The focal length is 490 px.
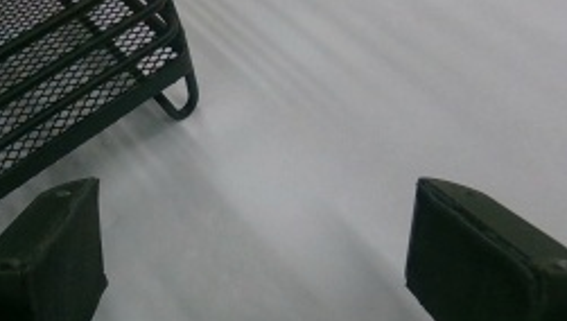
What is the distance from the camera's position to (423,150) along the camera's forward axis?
0.462 ft

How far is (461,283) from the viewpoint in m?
0.08

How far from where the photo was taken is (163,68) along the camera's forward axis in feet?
0.38

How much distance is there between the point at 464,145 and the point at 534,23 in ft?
0.17

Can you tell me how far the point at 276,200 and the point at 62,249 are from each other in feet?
0.23

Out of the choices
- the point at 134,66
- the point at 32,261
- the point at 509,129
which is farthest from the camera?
the point at 509,129

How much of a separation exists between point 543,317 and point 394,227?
6.0 centimetres

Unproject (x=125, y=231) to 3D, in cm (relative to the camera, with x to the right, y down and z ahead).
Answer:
(-4.4, 2.0, 13.0)

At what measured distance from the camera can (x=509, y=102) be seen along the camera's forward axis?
148 millimetres

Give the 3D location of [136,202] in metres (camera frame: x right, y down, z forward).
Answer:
(-0.042, 0.012, 0.134)

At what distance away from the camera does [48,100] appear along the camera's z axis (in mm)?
155

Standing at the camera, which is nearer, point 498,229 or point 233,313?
point 498,229

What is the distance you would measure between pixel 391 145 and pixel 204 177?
0.05m

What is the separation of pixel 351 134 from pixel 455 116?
0.03 meters

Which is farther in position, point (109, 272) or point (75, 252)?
point (109, 272)

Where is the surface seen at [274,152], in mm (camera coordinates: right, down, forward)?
(-3, -2, 142)

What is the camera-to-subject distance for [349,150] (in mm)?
141

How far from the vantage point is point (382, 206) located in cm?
13.3

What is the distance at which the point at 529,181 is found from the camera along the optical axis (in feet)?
0.45

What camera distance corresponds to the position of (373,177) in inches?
5.39

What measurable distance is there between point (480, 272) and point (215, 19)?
0.12 m

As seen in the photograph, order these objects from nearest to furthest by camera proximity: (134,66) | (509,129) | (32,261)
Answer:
(32,261) < (134,66) < (509,129)

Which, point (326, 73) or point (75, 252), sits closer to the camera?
point (75, 252)
